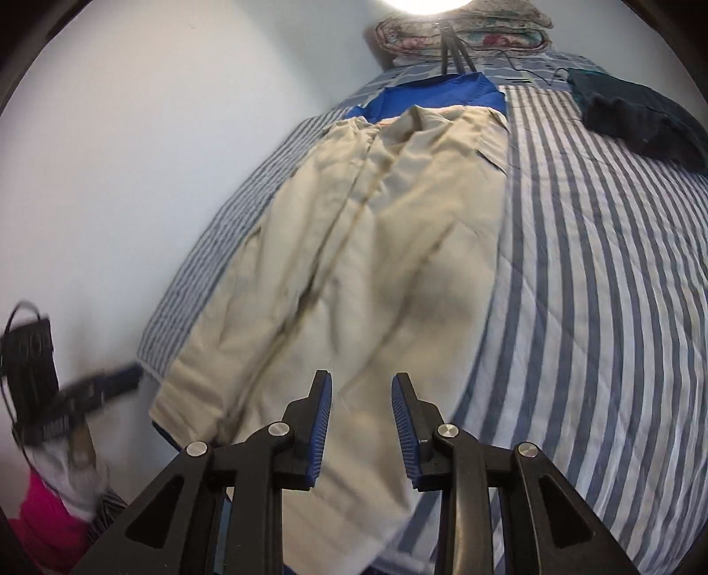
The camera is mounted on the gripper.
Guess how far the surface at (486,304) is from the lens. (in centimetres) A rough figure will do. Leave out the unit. 17
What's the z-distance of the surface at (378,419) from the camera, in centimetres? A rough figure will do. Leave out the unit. 16
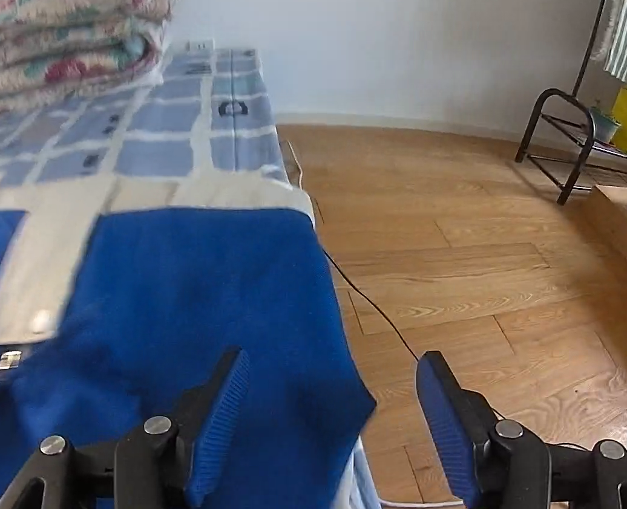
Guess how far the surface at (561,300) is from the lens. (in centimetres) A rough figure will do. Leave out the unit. 82
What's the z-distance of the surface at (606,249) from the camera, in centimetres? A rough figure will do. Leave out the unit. 103
